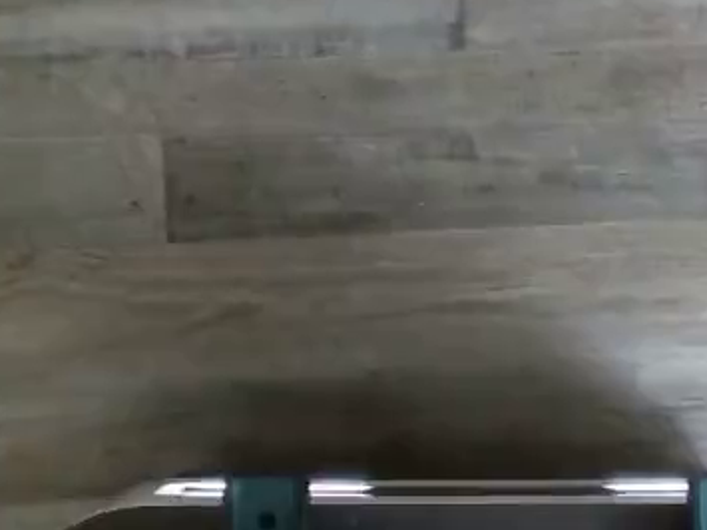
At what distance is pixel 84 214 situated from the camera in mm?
967

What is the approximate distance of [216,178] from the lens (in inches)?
37.84

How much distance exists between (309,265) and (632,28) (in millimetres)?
318

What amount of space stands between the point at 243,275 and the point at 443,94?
21.3cm

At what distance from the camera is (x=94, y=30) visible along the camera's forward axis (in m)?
0.971

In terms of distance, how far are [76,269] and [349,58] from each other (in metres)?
0.270

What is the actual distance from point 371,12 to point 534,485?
17.11 inches

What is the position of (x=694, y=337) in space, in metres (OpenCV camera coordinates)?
(0.271, 0.058, 0.934)

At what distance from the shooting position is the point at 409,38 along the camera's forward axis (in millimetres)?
955

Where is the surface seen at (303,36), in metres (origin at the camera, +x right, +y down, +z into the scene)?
(-0.038, -0.179, 0.960)

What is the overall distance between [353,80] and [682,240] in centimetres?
29.0

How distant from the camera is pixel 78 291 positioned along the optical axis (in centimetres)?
96.6

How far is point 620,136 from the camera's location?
3.095ft

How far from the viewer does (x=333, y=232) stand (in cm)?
95.4

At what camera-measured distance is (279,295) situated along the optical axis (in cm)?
95.5

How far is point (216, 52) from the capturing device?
3.163 feet

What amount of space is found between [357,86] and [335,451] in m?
0.288

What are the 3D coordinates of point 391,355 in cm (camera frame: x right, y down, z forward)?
(3.0, 7.2, 94.8)
